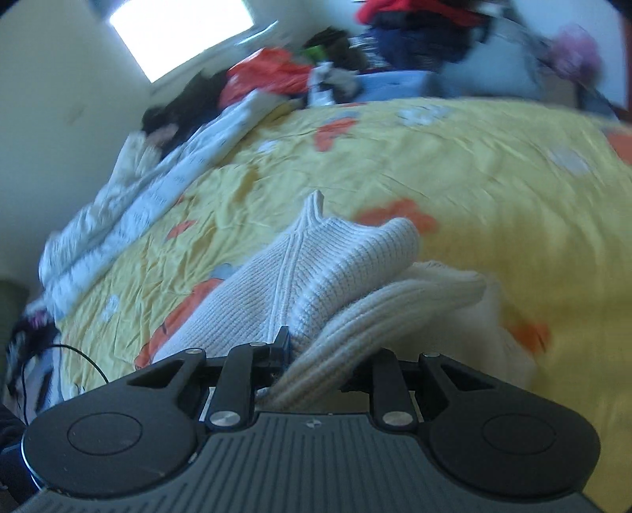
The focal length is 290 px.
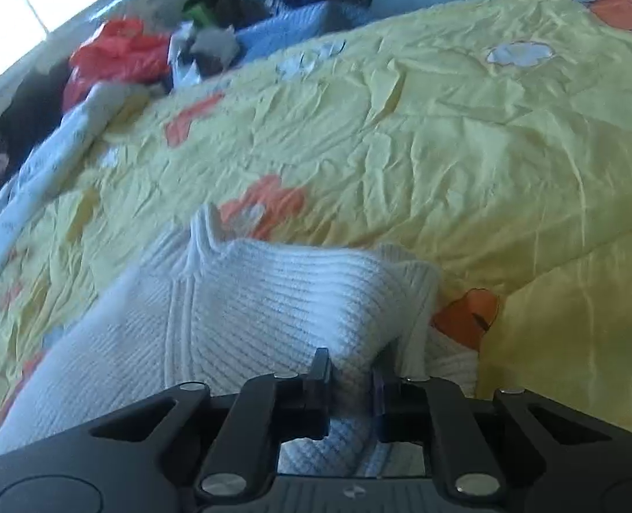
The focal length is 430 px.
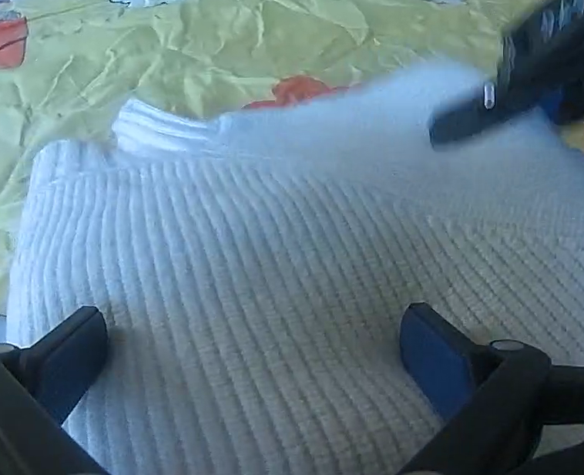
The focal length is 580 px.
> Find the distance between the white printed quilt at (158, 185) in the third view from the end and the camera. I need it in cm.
68.3
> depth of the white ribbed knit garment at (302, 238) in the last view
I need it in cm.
17.9
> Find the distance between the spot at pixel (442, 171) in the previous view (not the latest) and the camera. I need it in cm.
26.9
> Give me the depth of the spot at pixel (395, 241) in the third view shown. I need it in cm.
18.0
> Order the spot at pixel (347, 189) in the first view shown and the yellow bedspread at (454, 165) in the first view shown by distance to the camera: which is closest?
yellow bedspread at (454, 165) in the first view shown
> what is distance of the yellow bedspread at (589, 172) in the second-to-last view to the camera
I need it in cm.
20.8
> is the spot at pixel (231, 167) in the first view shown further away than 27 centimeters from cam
Yes.
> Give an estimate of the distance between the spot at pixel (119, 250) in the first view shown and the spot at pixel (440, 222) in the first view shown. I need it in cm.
73.0
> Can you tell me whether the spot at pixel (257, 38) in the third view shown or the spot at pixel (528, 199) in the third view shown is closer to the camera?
spot at pixel (528, 199) in the third view shown
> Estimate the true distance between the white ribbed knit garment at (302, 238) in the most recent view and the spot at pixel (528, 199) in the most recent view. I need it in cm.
8.6
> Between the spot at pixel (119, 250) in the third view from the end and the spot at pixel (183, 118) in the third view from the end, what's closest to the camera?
spot at pixel (119, 250) in the third view from the end
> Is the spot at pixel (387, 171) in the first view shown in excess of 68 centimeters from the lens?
No.
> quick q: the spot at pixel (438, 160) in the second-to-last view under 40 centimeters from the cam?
Yes.
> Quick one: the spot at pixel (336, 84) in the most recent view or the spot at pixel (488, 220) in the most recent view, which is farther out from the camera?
spot at pixel (336, 84) in the most recent view
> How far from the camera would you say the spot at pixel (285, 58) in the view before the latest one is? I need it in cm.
59.4
